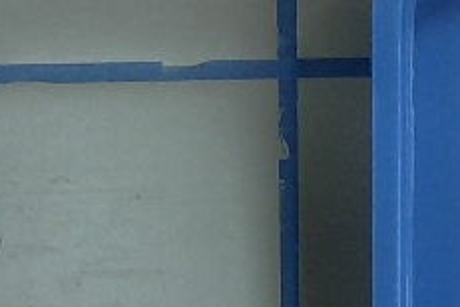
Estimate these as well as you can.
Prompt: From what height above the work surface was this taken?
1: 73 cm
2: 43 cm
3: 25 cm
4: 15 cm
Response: 2

